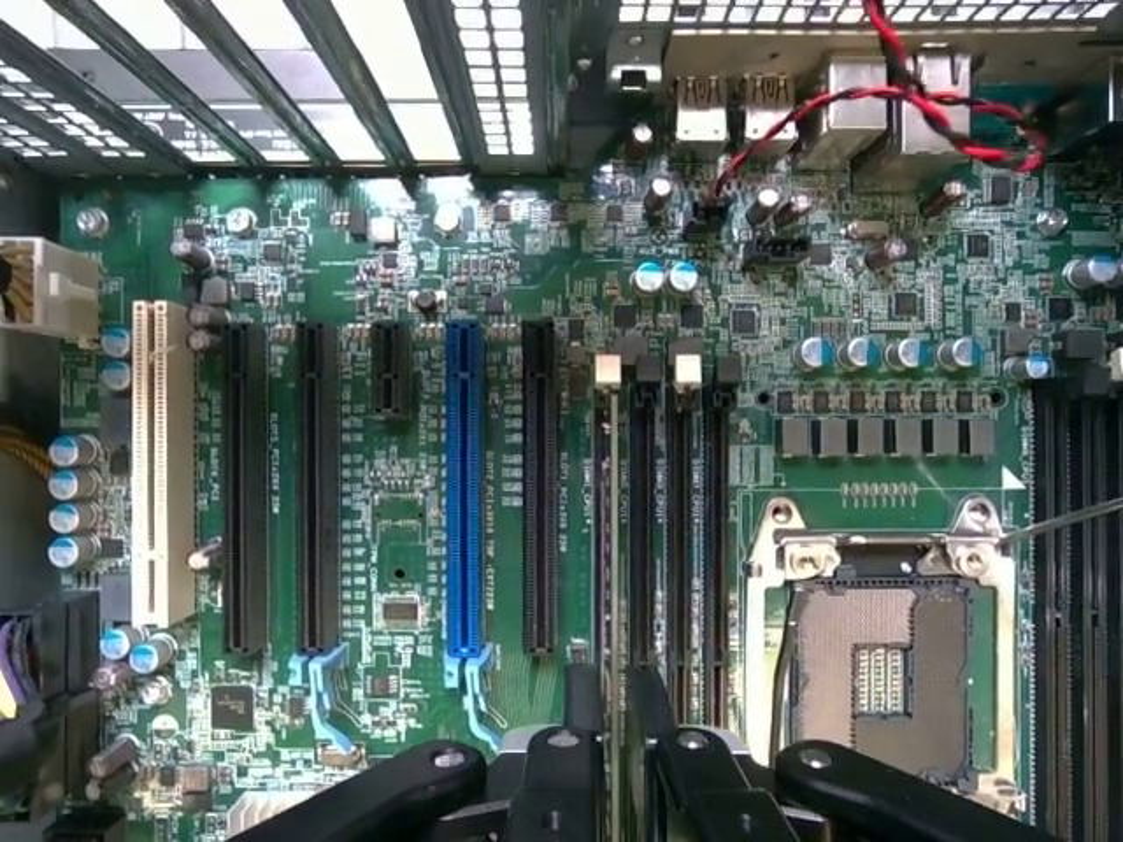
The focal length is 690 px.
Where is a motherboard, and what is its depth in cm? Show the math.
Location: (439, 442)
Edge pixels: (60, 512), (1032, 485)
Span in pixels = √((1032 - 60)² + (512 - 485)²) = 972 px
Physical span ≈ 27.0 cm
Distance = focal length · physical span / span in pixels = 690 · 27.0 / 972 = 19.2 cm
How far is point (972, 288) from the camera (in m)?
0.195
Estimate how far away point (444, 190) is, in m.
0.195
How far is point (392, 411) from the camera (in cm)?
18.6
